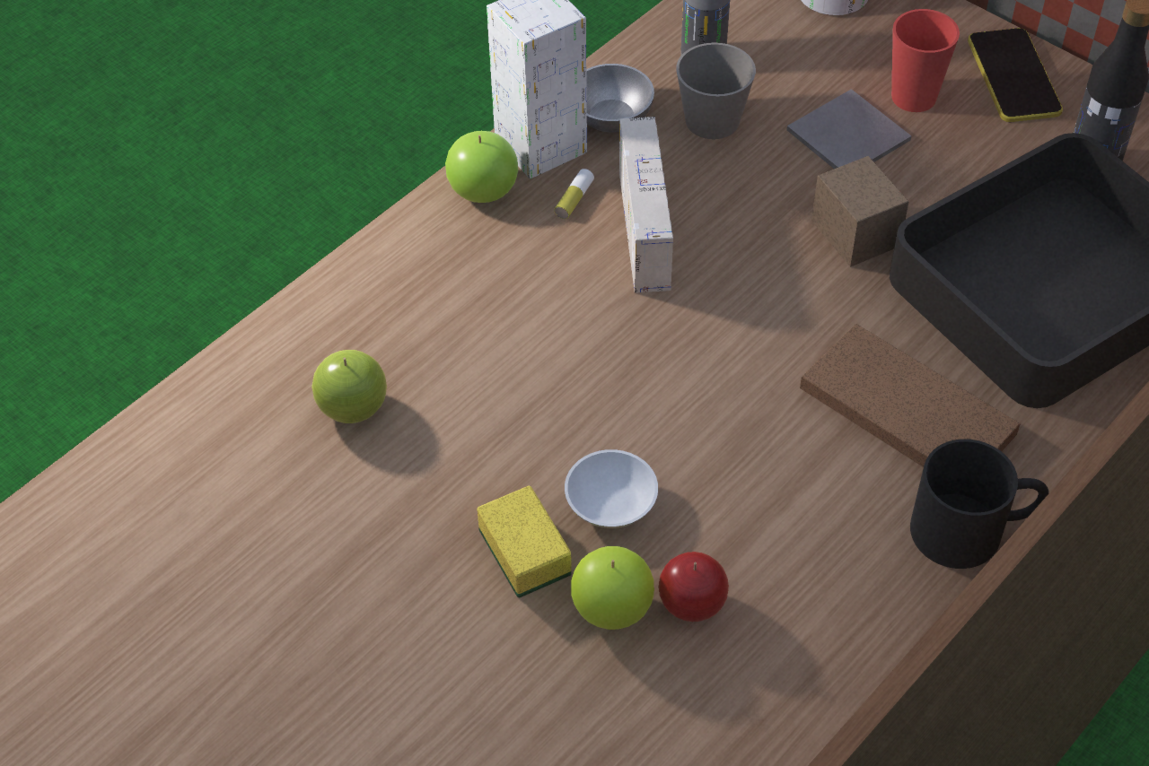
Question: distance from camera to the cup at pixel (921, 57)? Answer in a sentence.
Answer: The depth is 1.99 m.

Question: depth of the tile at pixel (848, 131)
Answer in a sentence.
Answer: I'd estimate 2.04 m.

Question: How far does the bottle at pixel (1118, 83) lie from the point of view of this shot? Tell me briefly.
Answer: 1.88 m or so.

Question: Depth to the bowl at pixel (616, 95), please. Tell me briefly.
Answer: Close to 2.08 m.

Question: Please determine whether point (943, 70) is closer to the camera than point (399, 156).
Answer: Yes.

